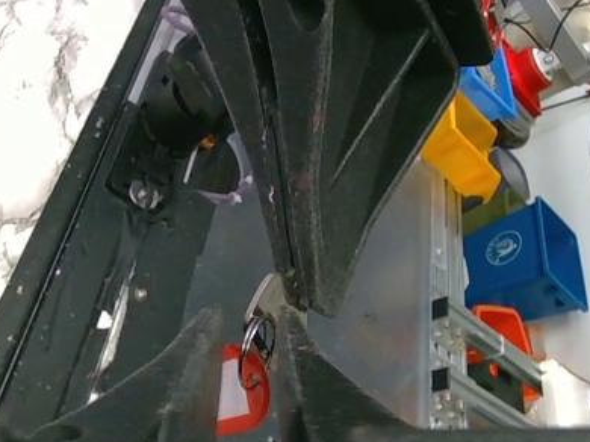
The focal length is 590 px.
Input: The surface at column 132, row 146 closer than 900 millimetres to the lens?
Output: yes
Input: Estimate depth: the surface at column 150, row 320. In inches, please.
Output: about 20.3 inches
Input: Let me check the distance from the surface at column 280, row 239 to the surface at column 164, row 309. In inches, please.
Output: about 15.8 inches
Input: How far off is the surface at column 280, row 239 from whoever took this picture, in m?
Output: about 0.153 metres
